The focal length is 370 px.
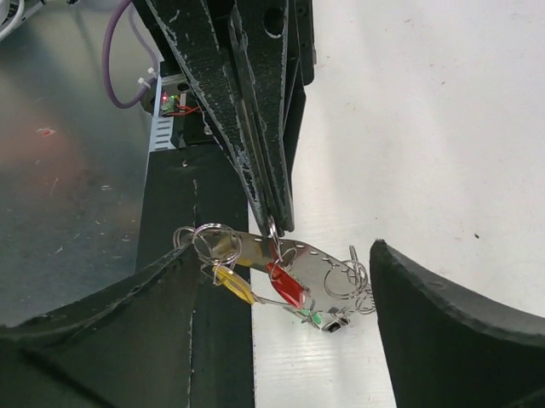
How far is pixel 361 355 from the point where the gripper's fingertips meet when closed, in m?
0.25

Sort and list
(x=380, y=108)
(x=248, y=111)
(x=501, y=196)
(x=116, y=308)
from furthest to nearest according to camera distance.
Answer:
(x=380, y=108)
(x=501, y=196)
(x=248, y=111)
(x=116, y=308)

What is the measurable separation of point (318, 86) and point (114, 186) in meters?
0.30

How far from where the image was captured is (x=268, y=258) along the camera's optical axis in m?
0.17

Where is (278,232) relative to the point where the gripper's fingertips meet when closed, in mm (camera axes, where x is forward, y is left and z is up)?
(12, 2, 7)

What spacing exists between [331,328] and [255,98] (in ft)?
0.91

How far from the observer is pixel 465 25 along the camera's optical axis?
534 millimetres

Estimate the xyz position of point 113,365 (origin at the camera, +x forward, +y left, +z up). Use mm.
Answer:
(77, 33, -34)

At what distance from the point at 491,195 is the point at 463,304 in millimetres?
385

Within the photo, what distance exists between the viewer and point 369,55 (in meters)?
0.53

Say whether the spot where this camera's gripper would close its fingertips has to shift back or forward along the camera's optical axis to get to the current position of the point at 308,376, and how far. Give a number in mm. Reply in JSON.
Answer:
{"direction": "forward", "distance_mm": 193}

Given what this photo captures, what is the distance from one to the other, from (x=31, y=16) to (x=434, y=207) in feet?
2.36

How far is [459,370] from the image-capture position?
0.07 m

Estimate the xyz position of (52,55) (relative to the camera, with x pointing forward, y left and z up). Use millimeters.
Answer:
(593, 348, 235)

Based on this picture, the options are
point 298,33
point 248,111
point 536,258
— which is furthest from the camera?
point 536,258

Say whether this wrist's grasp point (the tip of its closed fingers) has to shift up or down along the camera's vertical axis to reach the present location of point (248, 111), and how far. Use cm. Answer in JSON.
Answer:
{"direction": "up", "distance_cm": 5.5}

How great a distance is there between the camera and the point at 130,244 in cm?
42.7

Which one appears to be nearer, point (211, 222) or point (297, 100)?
point (297, 100)

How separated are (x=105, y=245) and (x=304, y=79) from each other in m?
0.34

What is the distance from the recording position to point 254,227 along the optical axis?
421 mm

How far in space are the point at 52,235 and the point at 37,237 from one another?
19 millimetres

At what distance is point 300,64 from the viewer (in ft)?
0.59

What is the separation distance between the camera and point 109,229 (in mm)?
439

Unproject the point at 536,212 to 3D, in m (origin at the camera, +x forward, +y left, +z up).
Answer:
(0.392, -0.292, -0.009)

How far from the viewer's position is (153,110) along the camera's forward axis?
0.52m

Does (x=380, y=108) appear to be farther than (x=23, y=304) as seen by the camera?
Yes

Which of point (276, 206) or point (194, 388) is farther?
point (194, 388)
